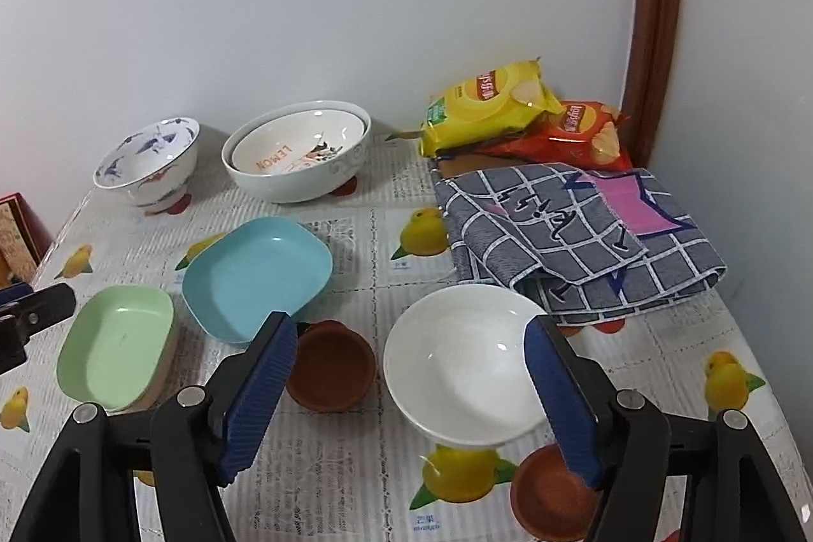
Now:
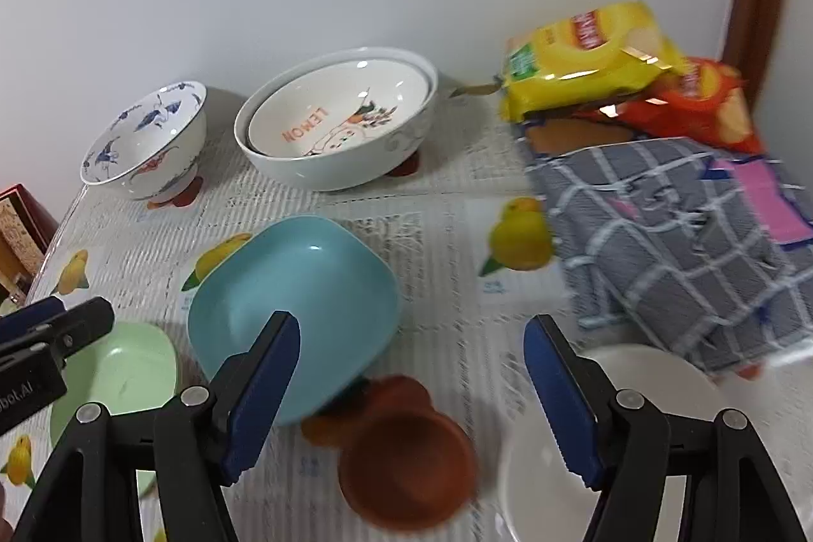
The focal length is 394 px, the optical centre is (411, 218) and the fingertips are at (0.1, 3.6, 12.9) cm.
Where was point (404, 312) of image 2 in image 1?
[336, 280]
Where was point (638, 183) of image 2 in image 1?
[511, 193]
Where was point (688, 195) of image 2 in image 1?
[551, 200]
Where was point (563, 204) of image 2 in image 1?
[448, 207]
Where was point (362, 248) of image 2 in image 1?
[311, 238]
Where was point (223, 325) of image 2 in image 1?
[207, 293]
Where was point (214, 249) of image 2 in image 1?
[201, 242]
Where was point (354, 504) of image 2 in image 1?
[293, 394]
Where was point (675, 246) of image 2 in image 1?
[535, 234]
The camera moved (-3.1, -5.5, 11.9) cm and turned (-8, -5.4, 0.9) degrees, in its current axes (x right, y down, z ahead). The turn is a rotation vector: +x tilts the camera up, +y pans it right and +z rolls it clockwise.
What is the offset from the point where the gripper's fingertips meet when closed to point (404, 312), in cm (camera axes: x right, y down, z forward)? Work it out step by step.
Match in image 1: (336, 280)
Lens distortion: small
With the camera's turn undone = (336, 280) rotated by (8, 5.4, -0.9) degrees = (375, 225)
Disparity in y = 225 - 312 = -87 px
Pixels from centre = 225 - 218 = 7 px
Depth = (focal length · move down - pixels from centre · move ahead) / disparity = (394 · (-5.5) - 7 · 11.9) / (-87) = (-2167 - 83.3) / (-87) = -2250.3 / (-87) = 25.9 cm
Right of the camera = (x - centre x) · depth / focal length = (404 - 411) · 25.9 / 394 = -0.5 cm
Down from the camera = (y - centre y) · depth / focal length = (312 - 218) · 25.9 / 394 = 6.2 cm
Offset = (right, down, depth) - fingertips = (-0.5, 6.2, 25.9) - (0.1, 3.6, 12.9) = (-0.6, 2.6, 13.0) cm
Would closing now pinch that exact spot? no
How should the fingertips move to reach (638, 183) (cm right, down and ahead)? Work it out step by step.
Match in image 1: (511, 193)
Lens distortion: too large to triangulate
Estimated depth ≈ 25.7 cm
Right of the camera ≈ 16.9 cm
Down from the camera ≈ -2.6 cm
Offset = (right, down, depth) - fingertips = (16.9, -2.6, 25.7) - (0.1, 3.6, 12.9) = (16.8, -6.2, 12.8) cm
Would closing now pinch that exact spot? no
